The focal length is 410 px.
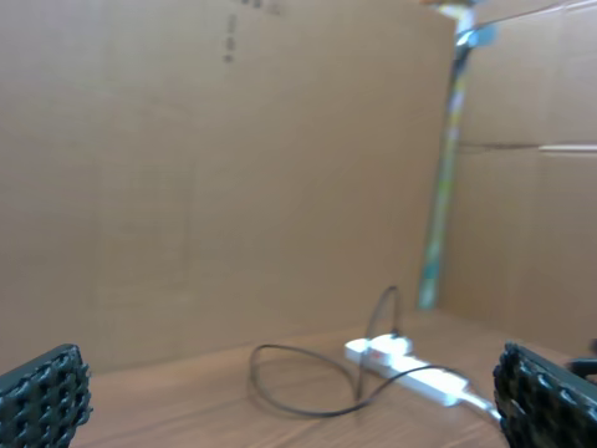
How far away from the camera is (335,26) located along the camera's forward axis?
0.786 meters

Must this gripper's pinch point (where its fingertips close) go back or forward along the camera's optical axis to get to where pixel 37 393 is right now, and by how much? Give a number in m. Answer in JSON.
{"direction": "back", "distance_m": 0.023}

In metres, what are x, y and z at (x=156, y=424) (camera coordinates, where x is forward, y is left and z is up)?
(0.496, 0.179, -0.252)

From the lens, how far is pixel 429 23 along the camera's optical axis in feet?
3.139

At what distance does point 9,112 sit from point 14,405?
0.554m

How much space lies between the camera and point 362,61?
84.4 cm

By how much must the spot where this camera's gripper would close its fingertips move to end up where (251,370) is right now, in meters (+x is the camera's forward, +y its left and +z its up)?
(0.571, 0.073, -0.208)

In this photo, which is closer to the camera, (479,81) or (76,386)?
(76,386)

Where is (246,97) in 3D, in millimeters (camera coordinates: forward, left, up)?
(692, 89, 217)

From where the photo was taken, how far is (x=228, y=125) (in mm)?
678

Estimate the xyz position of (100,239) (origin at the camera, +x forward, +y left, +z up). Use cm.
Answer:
(57.9, 29.1, -2.3)

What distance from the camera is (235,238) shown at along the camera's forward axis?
0.721m

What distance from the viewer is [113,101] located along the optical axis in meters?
0.562

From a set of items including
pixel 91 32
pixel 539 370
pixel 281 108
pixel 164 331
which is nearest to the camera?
pixel 539 370

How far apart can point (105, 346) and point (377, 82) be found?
734 millimetres

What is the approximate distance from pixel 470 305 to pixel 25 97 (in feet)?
3.422

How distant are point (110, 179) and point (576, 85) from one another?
3.115 ft

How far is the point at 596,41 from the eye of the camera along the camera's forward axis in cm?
86.0

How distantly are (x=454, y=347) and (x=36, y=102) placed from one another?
856 millimetres

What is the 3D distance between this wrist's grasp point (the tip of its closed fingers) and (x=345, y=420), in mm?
520

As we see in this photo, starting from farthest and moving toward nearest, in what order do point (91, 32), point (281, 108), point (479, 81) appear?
point (479, 81), point (281, 108), point (91, 32)

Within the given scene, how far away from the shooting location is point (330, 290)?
2.922ft

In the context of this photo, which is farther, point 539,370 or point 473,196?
point 473,196

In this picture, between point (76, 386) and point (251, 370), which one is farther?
point (251, 370)

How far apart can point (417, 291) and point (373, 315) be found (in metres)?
0.172

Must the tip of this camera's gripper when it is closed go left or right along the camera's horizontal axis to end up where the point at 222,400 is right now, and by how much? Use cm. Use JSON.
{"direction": "left", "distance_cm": 10.4}

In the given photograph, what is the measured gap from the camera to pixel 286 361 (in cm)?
71.0
